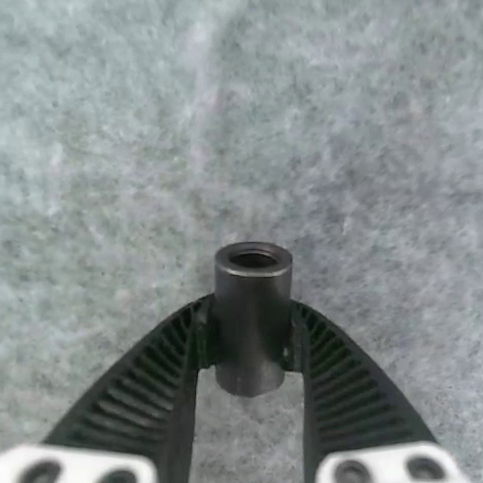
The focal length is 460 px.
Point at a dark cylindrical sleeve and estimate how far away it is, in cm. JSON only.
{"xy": [252, 293], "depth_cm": 10.8}
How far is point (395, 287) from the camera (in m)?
0.135
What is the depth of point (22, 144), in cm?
12.0
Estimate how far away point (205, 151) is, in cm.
12.5
